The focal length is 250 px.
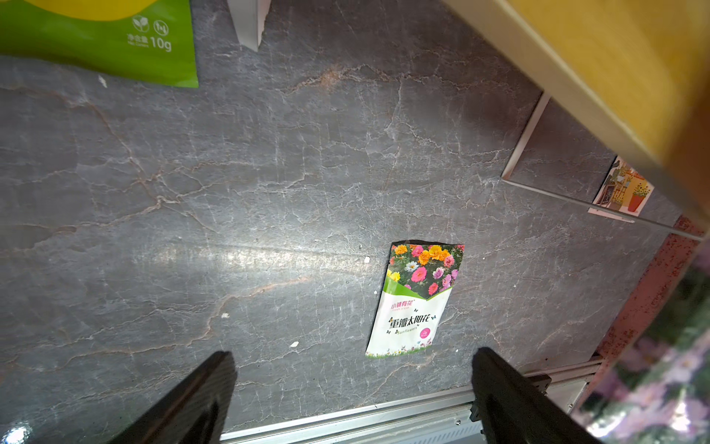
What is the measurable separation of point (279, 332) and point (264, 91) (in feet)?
0.688

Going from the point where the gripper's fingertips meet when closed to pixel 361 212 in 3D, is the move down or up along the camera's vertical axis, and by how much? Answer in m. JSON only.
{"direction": "up", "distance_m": 0.058}

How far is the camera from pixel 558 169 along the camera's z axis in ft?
1.036

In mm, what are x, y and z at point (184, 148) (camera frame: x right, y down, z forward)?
(-119, -48, 176)

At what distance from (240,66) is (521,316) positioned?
0.495 metres

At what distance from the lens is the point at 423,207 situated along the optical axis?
26.5 cm

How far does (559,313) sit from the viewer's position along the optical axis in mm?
449

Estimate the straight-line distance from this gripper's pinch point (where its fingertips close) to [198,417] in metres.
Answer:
0.051

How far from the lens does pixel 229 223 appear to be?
0.669ft

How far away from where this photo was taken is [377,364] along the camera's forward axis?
0.328m

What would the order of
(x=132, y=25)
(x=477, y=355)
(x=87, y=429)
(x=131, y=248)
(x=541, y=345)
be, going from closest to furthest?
1. (x=477, y=355)
2. (x=132, y=25)
3. (x=131, y=248)
4. (x=87, y=429)
5. (x=541, y=345)

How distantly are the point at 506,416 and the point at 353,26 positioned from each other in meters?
0.225

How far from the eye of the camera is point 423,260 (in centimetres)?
28.3

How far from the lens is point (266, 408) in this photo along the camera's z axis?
0.287 metres

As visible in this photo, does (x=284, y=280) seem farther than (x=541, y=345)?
No

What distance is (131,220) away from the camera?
180 mm

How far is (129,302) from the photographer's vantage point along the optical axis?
0.199 m

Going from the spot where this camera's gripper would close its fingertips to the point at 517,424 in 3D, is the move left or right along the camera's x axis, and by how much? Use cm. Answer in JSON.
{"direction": "right", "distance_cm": 4.7}

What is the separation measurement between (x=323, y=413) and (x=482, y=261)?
0.913 feet

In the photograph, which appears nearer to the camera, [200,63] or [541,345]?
[200,63]

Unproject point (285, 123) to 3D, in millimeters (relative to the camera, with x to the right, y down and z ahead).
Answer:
(-52, -70, 192)

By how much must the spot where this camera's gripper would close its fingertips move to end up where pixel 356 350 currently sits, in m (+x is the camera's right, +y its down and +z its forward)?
(0.005, 0.099, 0.211)

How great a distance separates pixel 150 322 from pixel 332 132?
21.3cm

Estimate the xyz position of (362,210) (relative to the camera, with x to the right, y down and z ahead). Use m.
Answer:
(0.010, -0.009, 0.242)

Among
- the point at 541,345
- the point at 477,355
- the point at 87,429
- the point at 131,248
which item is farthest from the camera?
the point at 541,345

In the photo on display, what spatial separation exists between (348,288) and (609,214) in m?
0.431
